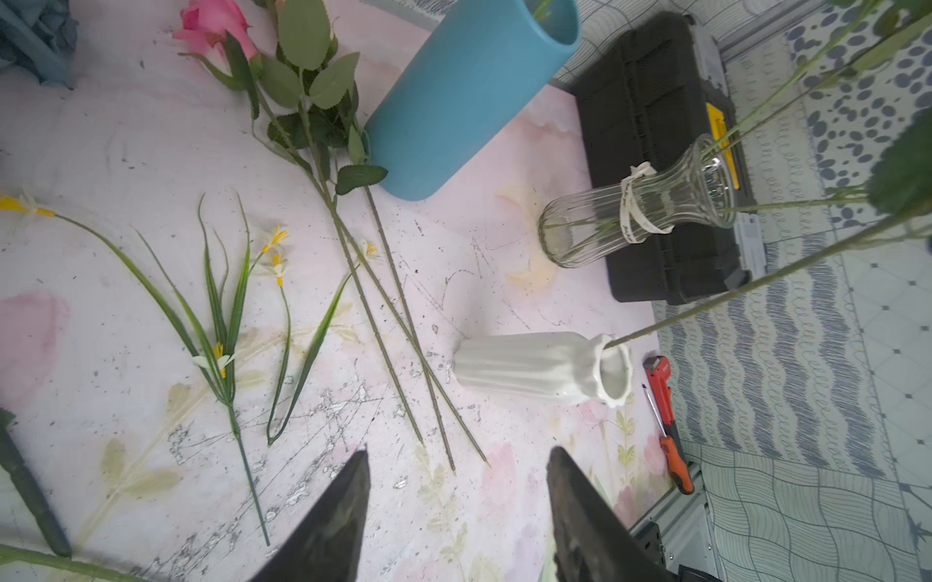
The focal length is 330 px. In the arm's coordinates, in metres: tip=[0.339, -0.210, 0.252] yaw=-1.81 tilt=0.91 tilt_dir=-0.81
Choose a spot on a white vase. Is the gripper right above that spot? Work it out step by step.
White vase: pixel (558, 366)
Spot straight below the gripper: (302, 406)
Offset right in the picture ≈ 0.154 m
Offset up in the picture ≈ 0.029 m
Picture right, in the arm's axes = (cos(yaw), sin(yaw)) = (cos(-1.81), sin(-1.81)) = (-0.237, -0.972)
Picture up, in the arm's axes = (-sin(yaw), cos(yaw)) = (0.972, -0.237)
Move = offset right × picture right + offset up × picture up = 0.154 × (-0.237, -0.972) + 0.029 × (0.972, -0.237) = (-0.008, -0.157) m
Goal = tip + move = (0.339, -0.210) + (-0.008, -0.157) = (0.331, -0.367) m
Length of the move = √((-0.008)² + (-0.157)²) = 0.157 m
Lined up (within 0.02 m)? 0.157 ≥ 0.02, so no
